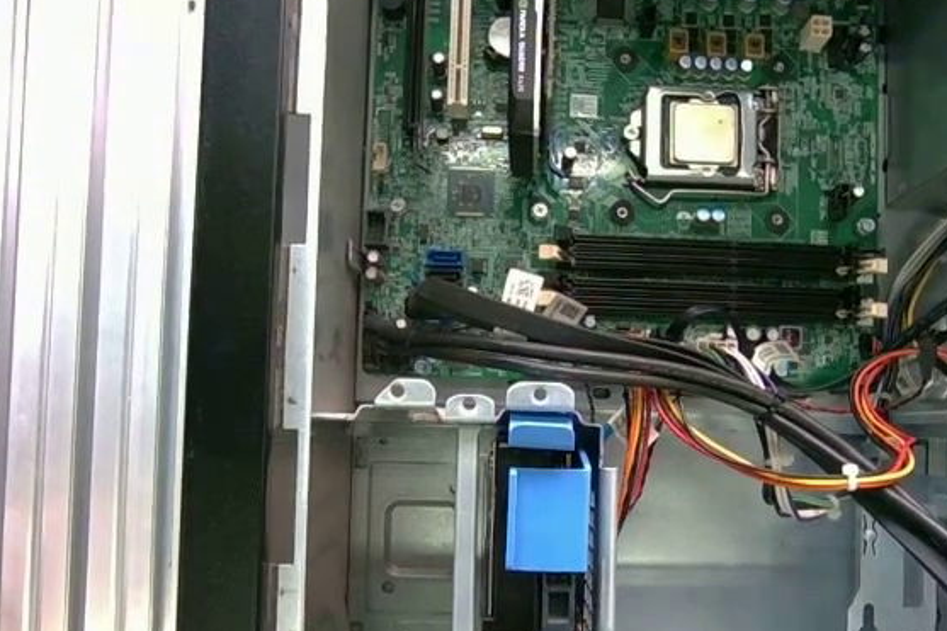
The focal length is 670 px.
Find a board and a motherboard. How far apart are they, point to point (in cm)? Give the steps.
Board: pixel (607, 65), depth ≈ 32.1 cm
Motherboard: pixel (614, 159), depth ≈ 31.8 cm
Difference across the image ≈ 4.6 cm
Depth difference = 32.1 - 31.8 = 0.3 cm
Straight-line distance = √(difference across the image² + depth difference²) = √(4.6² + 0.3²) = 4.6 cm
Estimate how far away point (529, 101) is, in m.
0.249
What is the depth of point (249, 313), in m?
0.152
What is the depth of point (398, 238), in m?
0.312
